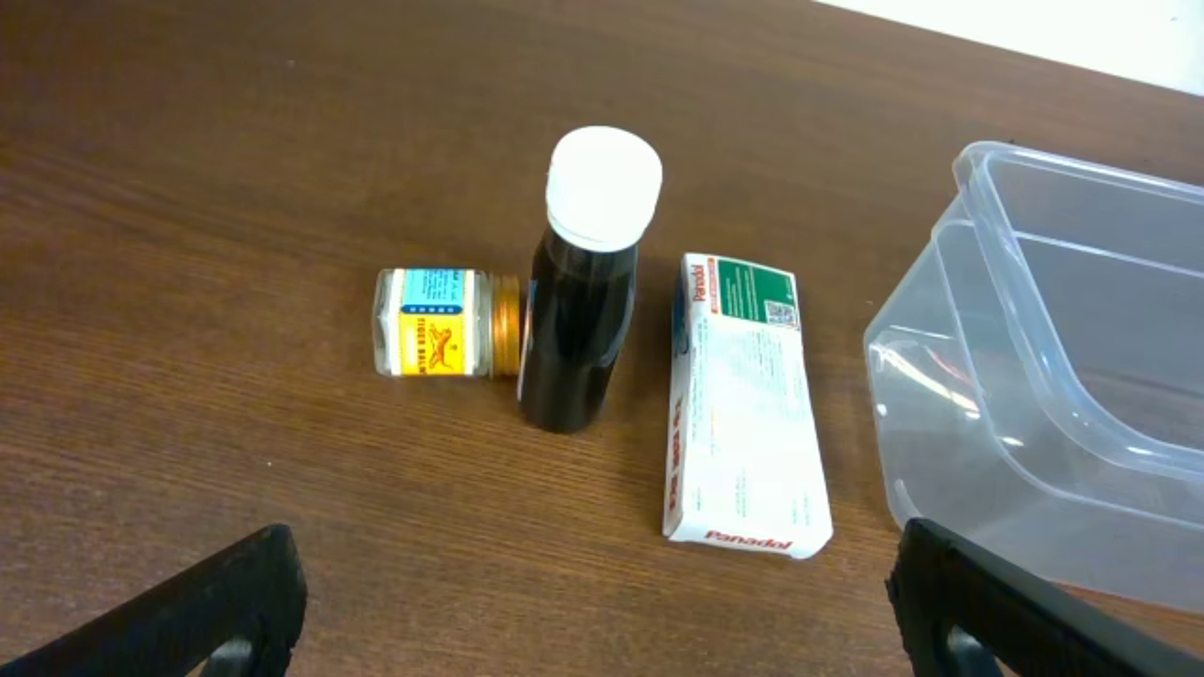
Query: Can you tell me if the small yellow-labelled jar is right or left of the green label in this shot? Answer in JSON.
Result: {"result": "left"}
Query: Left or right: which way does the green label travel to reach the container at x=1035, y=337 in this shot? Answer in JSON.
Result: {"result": "right"}
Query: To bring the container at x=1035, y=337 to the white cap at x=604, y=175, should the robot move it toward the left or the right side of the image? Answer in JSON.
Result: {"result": "left"}
